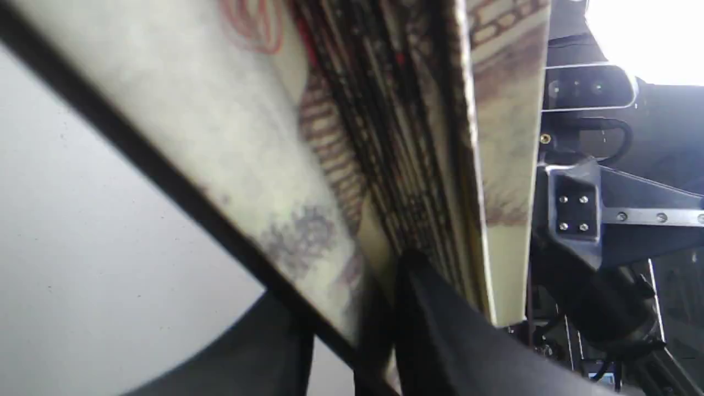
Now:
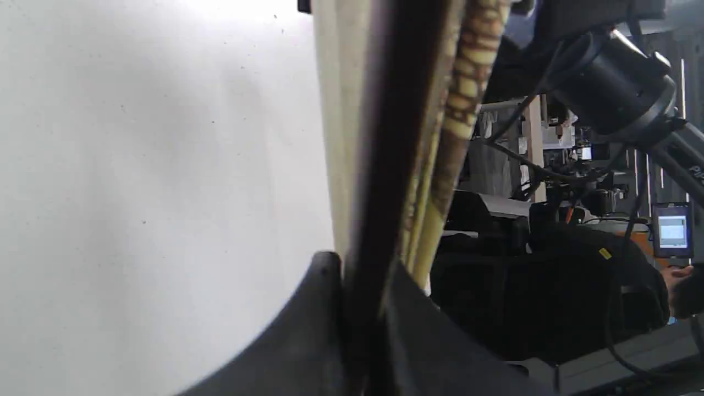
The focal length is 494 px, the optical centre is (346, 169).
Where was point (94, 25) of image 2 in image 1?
[36, 209]
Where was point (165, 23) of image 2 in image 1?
[105, 203]
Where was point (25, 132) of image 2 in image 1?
out of view
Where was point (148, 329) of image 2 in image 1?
out of view
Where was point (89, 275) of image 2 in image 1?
out of view
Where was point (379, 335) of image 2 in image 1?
on the gripper
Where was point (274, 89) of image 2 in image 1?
[205, 258]
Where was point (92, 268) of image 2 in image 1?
out of view
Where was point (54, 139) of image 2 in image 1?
out of view
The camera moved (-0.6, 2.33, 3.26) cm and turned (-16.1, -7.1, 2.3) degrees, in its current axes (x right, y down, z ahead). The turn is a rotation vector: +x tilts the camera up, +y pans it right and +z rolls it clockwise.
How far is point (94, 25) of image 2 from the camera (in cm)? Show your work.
Same point in image 1: (36, 209)
Lens distortion: small
Corrected for the turn = (36, 209) rotated by (16.1, 7.1, -2.3) degrees = (111, 81)
Disparity in y = 81 − 25 = 56 px
Pixels from centre = 81 − 169 = -88 px
Depth = (focal length × move down − pixels from centre × move ahead) / disparity = (494 × 2.33 − (-88) × 3.26) / 56 = (1151.02 − (-286.88)) / 56 = 1437.9 / 56 = 25.7 cm
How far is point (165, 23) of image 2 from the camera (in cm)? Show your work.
Same point in image 1: (105, 203)
Lens distortion: small
Corrected for the turn = (105, 203) rotated by (16.1, 7.1, -2.3) degrees = (172, 72)
Disparity in y = 72 − 23 = 49 px
Pixels from centre = 72 − 169 = -97 px
Depth = (focal length × move down − pixels from centre × move ahead) / disparity = (494 × 2.33 − (-97) × 3.26) / 49 = (1151.02 − (-316.22)) / 49 = 1467.24 / 49 = 29.9 cm
